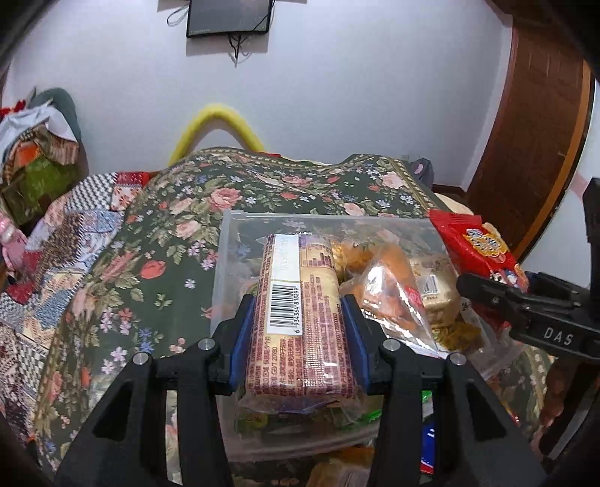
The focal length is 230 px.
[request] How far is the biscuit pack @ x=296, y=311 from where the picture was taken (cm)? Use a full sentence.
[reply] The camera is separated from the biscuit pack @ x=296, y=311 by 10.2 centimetres.
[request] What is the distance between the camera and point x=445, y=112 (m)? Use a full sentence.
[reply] In camera coordinates, point x=445, y=112 has a depth of 1.242 metres.
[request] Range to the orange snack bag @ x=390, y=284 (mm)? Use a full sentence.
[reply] The orange snack bag @ x=390, y=284 lies at roughly 127 millimetres from the camera.
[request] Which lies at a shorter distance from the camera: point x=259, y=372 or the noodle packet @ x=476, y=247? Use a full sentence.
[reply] Of point x=259, y=372 and the noodle packet @ x=476, y=247, the one in front from the camera's view is point x=259, y=372.
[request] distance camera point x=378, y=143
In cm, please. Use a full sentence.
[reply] The z-distance from the camera to point x=378, y=143 is 136.6 centimetres.
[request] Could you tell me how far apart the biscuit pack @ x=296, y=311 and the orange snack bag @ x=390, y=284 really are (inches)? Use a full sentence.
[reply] The biscuit pack @ x=296, y=311 and the orange snack bag @ x=390, y=284 are 2.4 inches apart.
